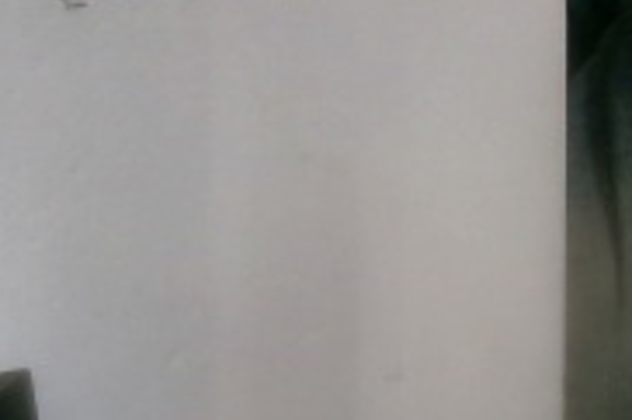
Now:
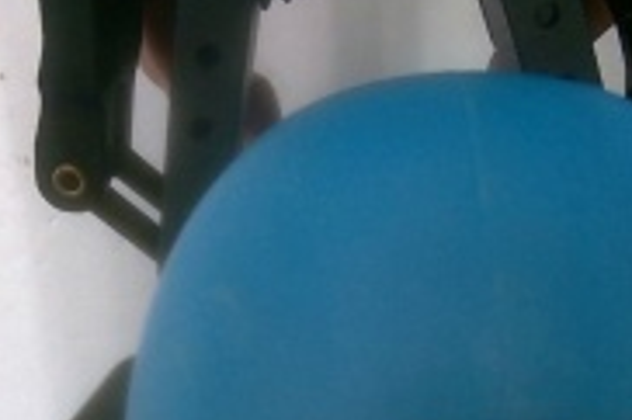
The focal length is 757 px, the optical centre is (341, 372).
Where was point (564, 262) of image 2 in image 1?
out of view
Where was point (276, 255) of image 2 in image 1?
out of view
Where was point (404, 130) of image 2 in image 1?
out of view
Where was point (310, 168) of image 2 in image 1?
out of view
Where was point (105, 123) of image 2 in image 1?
moved
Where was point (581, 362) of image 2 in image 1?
out of view
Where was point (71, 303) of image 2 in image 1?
out of view
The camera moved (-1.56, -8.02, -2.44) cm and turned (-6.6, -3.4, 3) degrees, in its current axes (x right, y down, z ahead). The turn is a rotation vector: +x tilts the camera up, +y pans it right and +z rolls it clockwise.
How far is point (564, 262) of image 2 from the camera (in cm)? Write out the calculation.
Same point in image 1: out of view, so can't triangulate
Depth ≈ 7.9 cm
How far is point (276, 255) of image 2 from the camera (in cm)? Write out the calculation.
Same point in image 1: out of view, so can't triangulate
Depth ≈ 8.4 cm
